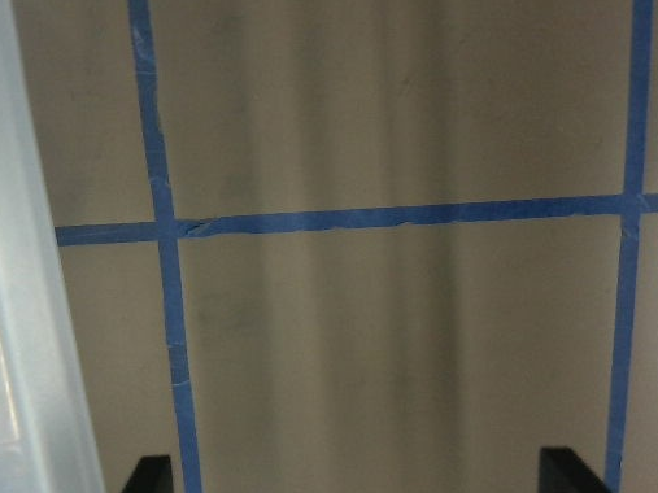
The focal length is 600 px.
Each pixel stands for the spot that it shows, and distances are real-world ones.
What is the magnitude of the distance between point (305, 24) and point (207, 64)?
5.1 centimetres

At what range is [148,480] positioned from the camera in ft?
0.42

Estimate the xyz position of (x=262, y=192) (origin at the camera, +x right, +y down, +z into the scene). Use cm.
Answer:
(-3.3, -2.7, 30.2)

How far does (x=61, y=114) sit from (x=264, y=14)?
10.9cm

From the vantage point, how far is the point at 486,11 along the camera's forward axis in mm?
288

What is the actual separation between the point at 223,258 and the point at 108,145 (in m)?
0.08

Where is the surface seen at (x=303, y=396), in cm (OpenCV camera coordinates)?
(-1.4, 8.2, 32.9)

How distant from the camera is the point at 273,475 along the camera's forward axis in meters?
0.34

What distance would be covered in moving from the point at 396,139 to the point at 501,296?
100 mm

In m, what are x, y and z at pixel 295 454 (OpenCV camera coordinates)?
(-0.019, 0.116, 0.337)

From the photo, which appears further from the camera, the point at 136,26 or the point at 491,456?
the point at 491,456

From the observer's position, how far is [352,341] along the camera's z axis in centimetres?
32.3

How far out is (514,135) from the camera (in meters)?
0.30

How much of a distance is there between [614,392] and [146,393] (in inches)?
10.08

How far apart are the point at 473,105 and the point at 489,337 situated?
122 mm

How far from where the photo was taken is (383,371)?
1.075 feet

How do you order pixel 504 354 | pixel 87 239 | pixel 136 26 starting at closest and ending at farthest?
pixel 136 26, pixel 87 239, pixel 504 354

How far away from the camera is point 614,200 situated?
31.2cm

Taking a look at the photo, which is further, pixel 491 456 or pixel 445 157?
pixel 491 456

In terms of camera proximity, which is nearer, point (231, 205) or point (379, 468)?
point (231, 205)

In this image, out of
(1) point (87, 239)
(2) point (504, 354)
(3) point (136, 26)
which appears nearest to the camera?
(3) point (136, 26)

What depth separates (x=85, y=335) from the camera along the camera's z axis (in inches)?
12.33

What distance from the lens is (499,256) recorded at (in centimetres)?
31.6
